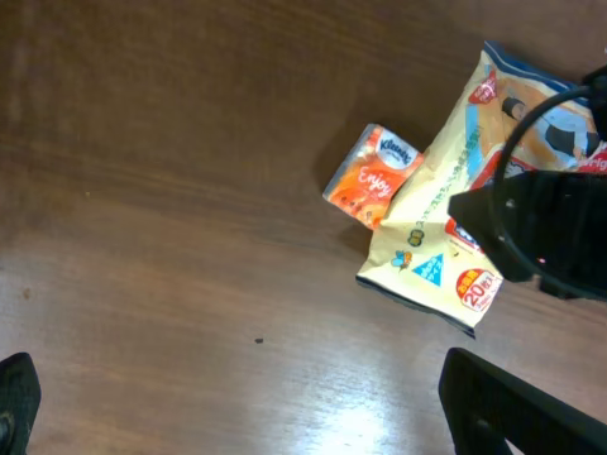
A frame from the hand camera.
How far is the packet located at x=383, y=159 in front of your fingers, counting only the gripper's forward direction, in centimetres? Round it. Reply in plain English.
Answer: The approach-axis offset between the TCP and the packet located at x=383, y=159 is 26 cm.
Which way should I jog the tool to line it up with the packet located at x=383, y=159, left or right? Reply in plain English.
Answer: With the gripper as reference, the packet located at x=383, y=159 sits to the right.
